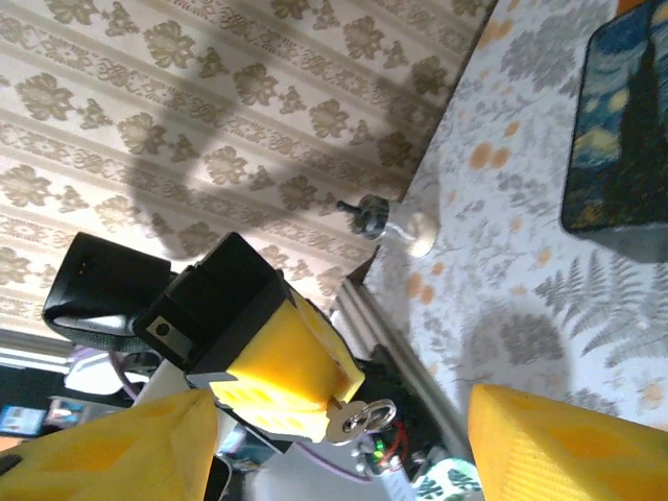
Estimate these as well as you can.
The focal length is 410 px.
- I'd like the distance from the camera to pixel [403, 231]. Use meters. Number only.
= 0.576
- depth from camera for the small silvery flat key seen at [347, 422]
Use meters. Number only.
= 0.128
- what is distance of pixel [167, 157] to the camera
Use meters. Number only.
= 0.665
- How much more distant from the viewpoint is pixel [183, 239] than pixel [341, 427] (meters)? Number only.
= 0.590
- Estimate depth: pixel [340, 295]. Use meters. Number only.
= 0.818
